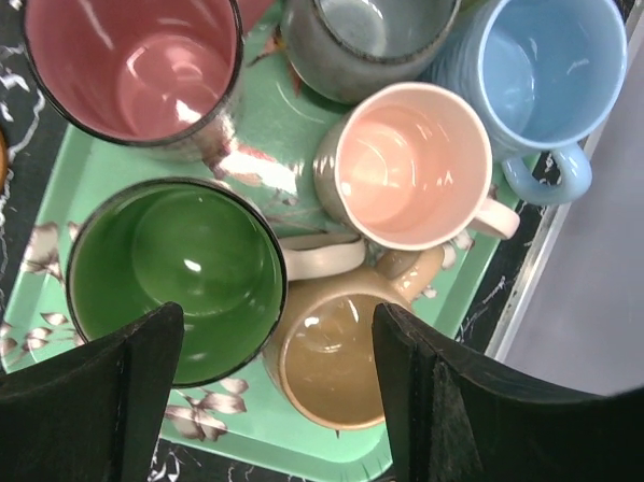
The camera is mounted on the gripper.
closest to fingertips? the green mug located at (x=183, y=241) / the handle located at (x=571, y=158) The green mug.
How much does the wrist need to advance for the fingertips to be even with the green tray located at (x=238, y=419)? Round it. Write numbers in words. Four centimetres.
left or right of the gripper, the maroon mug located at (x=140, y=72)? Left.
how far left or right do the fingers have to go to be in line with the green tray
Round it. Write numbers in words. Four centimetres to the left.
